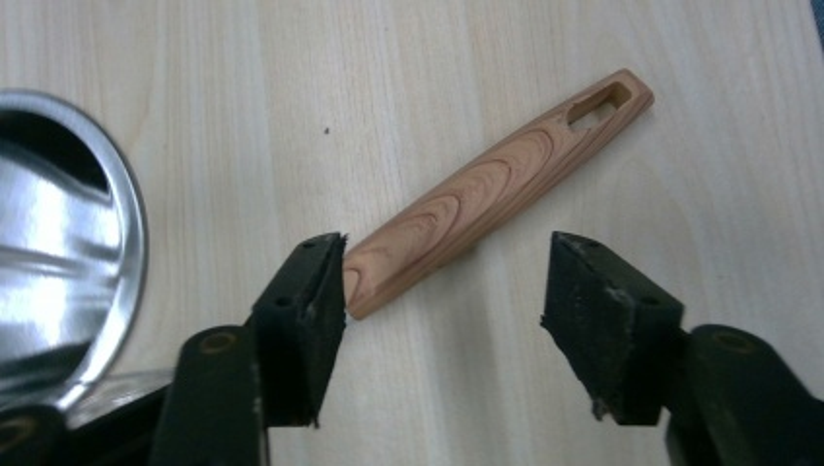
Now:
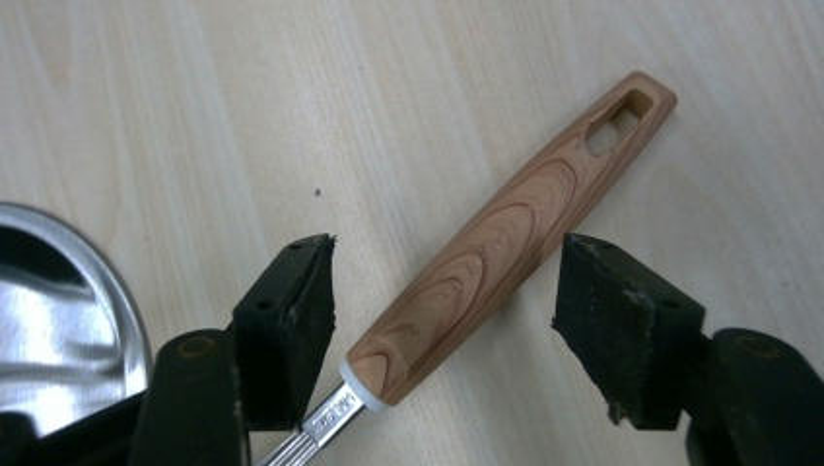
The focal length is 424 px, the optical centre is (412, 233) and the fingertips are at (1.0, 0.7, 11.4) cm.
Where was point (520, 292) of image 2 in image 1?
[486, 240]
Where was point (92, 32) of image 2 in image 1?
out of view
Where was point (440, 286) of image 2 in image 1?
[417, 219]
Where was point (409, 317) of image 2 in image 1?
[385, 241]
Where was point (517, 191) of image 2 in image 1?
[500, 150]
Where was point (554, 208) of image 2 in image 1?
[529, 169]
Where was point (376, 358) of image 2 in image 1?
[350, 273]
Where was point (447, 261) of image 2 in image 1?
[428, 200]
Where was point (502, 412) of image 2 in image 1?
[453, 351]
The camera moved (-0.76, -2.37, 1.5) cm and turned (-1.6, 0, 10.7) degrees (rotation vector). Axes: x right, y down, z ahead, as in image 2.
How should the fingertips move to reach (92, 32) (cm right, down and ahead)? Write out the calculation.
Match in image 1: out of view, so can't triangulate
Estimated depth ≈ 17.5 cm
Right of the camera ≈ -13.4 cm
Down from the camera ≈ -8.4 cm
Offset = (right, down, depth) - fingertips = (-13.4, -8.4, 17.5) - (1.0, 0.7, 11.4) = (-14.4, -9.1, 6.1) cm
Between the fingers? no
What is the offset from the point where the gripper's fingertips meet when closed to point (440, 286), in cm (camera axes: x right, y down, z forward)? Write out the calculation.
Match in image 1: (417, 219)
Lens distortion: small
Without the rotation = (417, 219) rotated by (1.6, 0, -10.7) degrees = (413, 207)
Shift in y = 207 - 286 = -79 px
Pixels from centre = 207 - 233 = -26 px
Depth = (focal length × move down - pixels from centre × move ahead) / shift = (424 × (-2.37) - (-26) × 1.5) / (-79) = (-1004.88 - (-39)) / (-79) = -965.88 / (-79) = 12.2 cm
Right of the camera = (x - centre x) × depth / focal length = (440 - 412) × 12.2 / 424 = 0.8 cm
Down from the camera = (y - centre y) × depth / focal length = (286 - 233) × 12.2 / 424 = 1.5 cm
Offset = (right, down, depth) - fingertips = (0.8, 1.5, 12.2) - (1.0, 0.7, 11.4) = (-0.2, 0.8, 0.8) cm
Between the fingers? maybe
